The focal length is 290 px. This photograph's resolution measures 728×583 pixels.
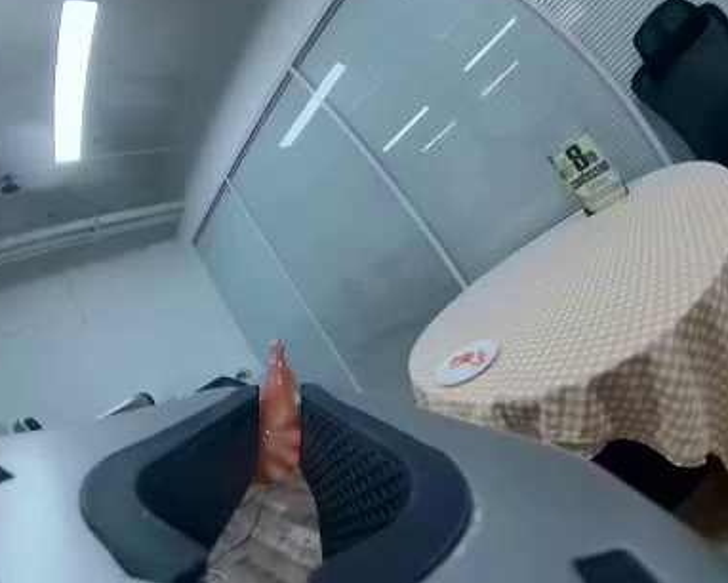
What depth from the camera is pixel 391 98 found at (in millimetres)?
1327

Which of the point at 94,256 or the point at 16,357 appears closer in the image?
the point at 16,357

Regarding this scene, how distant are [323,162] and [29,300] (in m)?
2.919

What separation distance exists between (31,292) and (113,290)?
83.5 centimetres

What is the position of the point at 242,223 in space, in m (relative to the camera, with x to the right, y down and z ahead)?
(-0.993, -0.557, 2.198)

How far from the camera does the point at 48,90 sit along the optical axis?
1010 mm

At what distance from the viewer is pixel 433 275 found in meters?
1.613

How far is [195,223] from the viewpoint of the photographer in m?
2.525

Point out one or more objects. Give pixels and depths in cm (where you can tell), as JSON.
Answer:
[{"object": "shrimp", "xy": [277, 410], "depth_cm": 10.4}, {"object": "table", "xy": [618, 313]}]

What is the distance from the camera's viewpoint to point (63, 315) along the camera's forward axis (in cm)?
171.5

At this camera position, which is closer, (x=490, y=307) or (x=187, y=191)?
(x=490, y=307)

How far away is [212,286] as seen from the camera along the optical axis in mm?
2752

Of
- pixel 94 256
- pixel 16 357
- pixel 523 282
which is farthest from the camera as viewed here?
pixel 94 256

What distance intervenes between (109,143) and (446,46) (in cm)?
303.0

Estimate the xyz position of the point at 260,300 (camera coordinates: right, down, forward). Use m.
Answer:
(-0.897, 0.092, 2.422)

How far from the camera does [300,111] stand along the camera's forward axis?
1580 mm

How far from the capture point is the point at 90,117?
1.484 meters

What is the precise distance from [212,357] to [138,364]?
2.326ft
